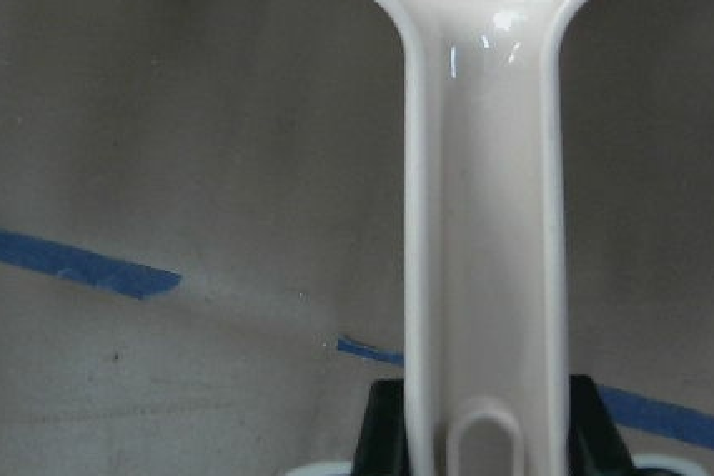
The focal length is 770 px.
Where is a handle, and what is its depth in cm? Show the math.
Location: (486, 263)
Endpoints: (406, 268), (563, 267)
Apparent size = sqrt((563 - 406)^2 + (268 - 267)^2) = 157 px
Real size: about 3.0 cm
Distance from the camera = focal length * real size / apparent size = 770 * 3.0 / 157 = 14.7 cm
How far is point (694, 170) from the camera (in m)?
0.239
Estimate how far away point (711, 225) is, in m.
0.239
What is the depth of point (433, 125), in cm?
15.8
